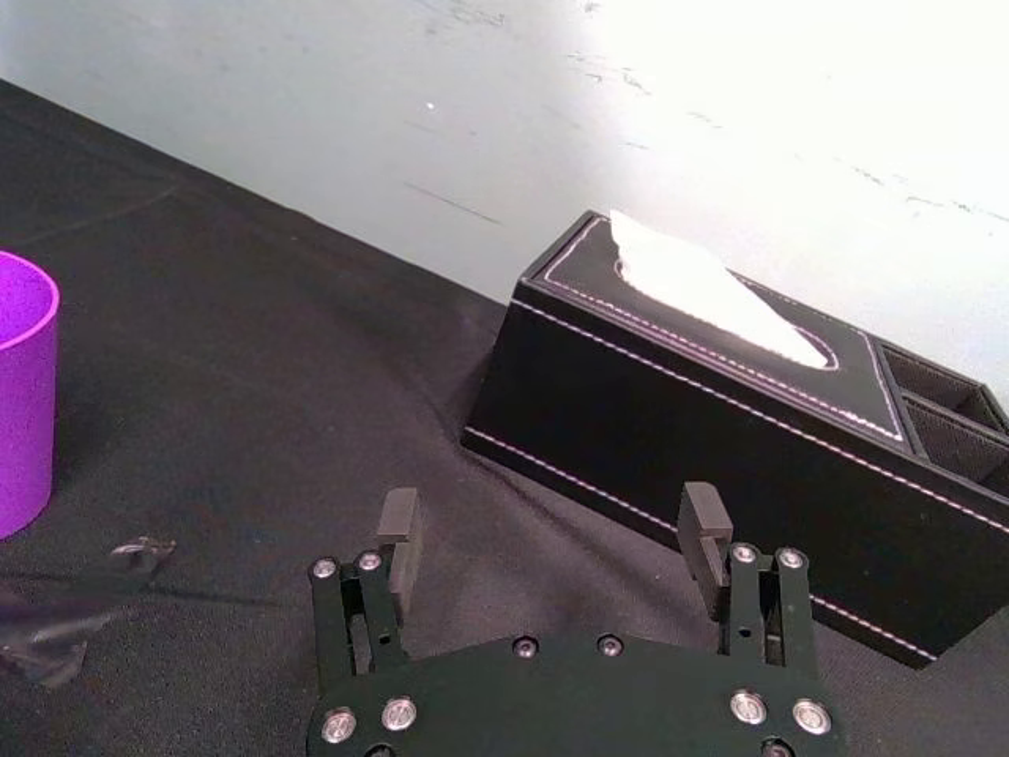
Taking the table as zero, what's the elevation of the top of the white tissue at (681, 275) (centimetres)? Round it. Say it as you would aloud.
eleven centimetres
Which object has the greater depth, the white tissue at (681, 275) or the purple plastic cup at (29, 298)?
the white tissue
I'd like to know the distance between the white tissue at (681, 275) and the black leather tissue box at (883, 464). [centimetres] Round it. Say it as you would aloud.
twelve centimetres
